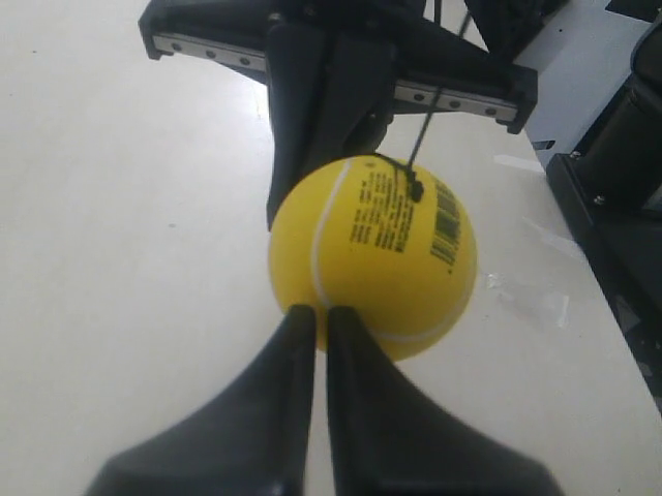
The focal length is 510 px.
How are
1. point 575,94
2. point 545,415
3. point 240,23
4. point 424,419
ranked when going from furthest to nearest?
point 575,94 > point 545,415 > point 240,23 > point 424,419

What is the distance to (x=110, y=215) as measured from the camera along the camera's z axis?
0.364 metres

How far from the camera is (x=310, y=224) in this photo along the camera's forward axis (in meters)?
0.133

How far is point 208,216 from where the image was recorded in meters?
0.387

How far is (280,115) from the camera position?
0.169 m

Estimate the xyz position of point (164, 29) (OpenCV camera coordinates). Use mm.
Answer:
(-62, -74, 195)

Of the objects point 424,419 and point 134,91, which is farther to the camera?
point 134,91

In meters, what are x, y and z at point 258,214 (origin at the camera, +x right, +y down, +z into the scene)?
(-0.056, -0.008, 0.401)

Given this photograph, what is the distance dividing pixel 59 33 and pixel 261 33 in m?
0.441

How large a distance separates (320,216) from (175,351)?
8.00 inches

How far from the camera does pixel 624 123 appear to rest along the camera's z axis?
0.454m

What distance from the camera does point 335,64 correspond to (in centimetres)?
17.1

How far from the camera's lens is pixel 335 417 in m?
0.092

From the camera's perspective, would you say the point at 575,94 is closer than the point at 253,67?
No

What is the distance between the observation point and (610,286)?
45.3 cm

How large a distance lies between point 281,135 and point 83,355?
196mm

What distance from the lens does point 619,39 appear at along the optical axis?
3.966 ft

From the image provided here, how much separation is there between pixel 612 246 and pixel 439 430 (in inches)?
17.64

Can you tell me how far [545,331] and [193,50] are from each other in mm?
318

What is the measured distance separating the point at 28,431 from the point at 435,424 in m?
0.254

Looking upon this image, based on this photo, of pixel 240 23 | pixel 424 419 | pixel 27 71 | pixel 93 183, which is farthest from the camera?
pixel 27 71

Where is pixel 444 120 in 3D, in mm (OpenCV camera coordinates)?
(133, -121, 589)

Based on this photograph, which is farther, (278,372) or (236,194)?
(236,194)
